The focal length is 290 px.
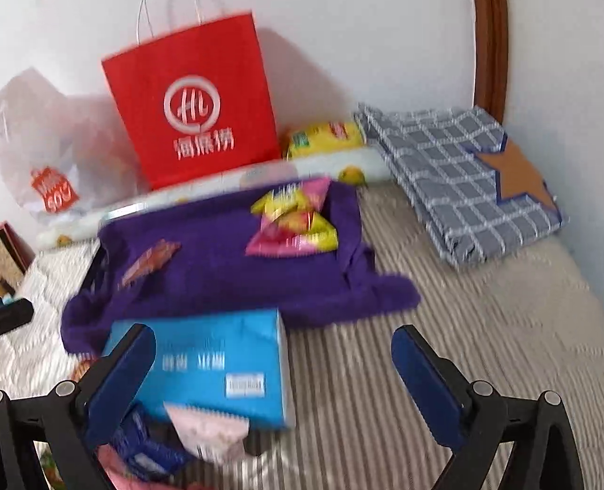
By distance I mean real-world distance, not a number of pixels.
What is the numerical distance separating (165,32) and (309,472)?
23.72 inches

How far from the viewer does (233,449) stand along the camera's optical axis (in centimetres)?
14.7

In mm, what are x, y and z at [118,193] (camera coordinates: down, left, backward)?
(-87, 304, -411)

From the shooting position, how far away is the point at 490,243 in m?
0.28

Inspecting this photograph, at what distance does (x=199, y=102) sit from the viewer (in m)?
0.35

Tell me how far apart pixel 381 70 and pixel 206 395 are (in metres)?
0.56

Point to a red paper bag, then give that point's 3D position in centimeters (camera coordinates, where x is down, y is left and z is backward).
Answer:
(192, 105), at (-19.8, 15.0, -35.5)

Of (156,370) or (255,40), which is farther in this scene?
(255,40)

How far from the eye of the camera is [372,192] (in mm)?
413

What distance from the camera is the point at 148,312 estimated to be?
0.939ft

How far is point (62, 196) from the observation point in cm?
35.9

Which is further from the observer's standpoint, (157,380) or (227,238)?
(227,238)

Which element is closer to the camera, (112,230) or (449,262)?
(449,262)

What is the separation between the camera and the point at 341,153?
41.5 cm

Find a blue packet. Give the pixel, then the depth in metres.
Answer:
[141,445], 0.137 metres

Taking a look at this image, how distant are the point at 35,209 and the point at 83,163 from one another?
0.548 feet

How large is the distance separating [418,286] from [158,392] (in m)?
0.26

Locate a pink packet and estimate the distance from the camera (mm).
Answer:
(208, 431), 142 mm

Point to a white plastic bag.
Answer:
[41, 143]

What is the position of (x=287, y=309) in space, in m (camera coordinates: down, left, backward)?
(0.054, 0.012, -0.240)

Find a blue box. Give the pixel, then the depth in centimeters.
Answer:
[208, 364], 18.1 centimeters

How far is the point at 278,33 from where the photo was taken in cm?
39.3

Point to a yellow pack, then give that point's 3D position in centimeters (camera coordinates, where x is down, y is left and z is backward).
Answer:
(325, 135), at (-18.2, -4.2, -46.2)
